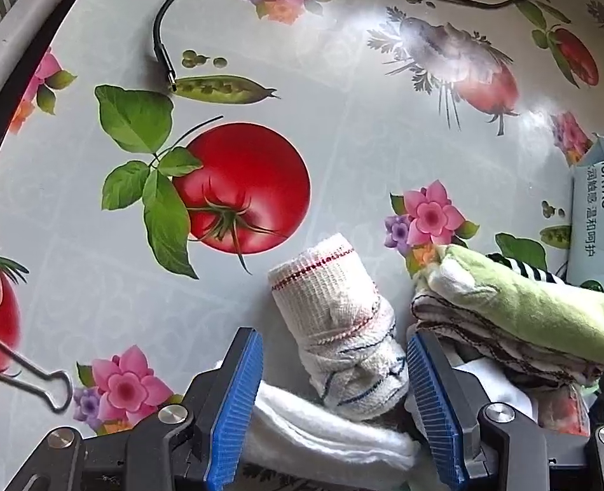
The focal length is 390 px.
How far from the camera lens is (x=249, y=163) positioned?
19.4 cm

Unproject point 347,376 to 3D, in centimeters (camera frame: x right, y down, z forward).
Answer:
(1.8, 5.2, 15.0)

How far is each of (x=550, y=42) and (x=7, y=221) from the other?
0.439m

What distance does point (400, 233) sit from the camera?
0.206m

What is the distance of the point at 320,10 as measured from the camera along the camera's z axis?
0.717 feet

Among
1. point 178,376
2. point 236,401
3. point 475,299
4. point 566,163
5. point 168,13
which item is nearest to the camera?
point 236,401

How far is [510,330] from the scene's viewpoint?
0.151 m

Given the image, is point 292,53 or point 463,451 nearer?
point 463,451

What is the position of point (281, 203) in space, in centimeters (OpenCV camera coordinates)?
(-1.0, -2.1, 19.5)

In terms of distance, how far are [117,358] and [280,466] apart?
9.0 cm

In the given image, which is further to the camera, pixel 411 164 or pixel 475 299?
pixel 411 164

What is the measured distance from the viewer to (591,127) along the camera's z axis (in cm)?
26.7

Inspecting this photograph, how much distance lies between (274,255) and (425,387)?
110 millimetres

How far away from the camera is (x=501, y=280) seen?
0.149 m

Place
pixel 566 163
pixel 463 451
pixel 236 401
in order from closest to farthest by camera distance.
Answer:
pixel 463 451 < pixel 236 401 < pixel 566 163

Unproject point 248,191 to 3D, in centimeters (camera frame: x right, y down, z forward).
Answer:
(-2.7, -2.6, 19.2)

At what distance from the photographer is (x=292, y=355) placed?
0.184m

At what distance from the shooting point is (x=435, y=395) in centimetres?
8.7

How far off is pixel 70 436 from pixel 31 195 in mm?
147

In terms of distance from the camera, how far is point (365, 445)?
152mm

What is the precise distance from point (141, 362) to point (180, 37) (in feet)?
0.575

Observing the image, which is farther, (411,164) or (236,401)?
(411,164)

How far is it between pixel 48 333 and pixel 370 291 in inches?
6.10
